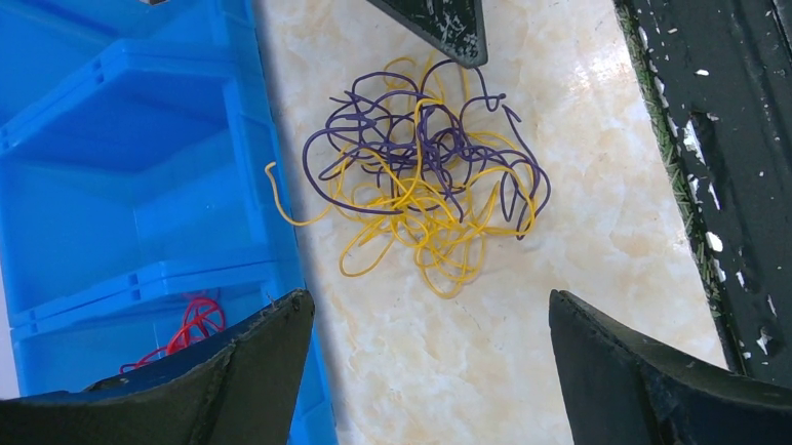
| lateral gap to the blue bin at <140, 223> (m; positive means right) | -0.303 |
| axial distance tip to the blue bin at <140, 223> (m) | 0.232 |
